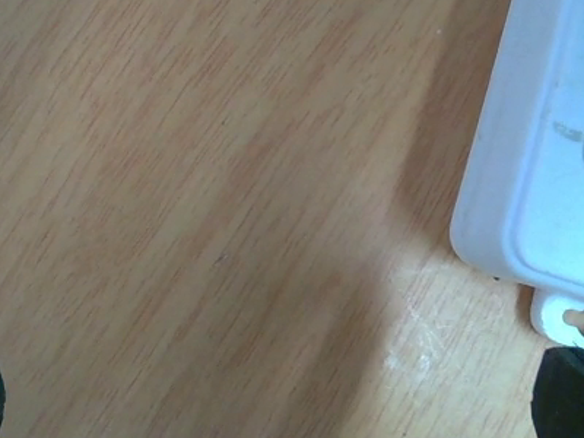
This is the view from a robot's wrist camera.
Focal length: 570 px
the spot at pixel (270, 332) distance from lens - 5.3 inches.
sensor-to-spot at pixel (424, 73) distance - 5.4 inches.
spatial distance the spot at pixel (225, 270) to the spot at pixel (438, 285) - 2.0 inches.
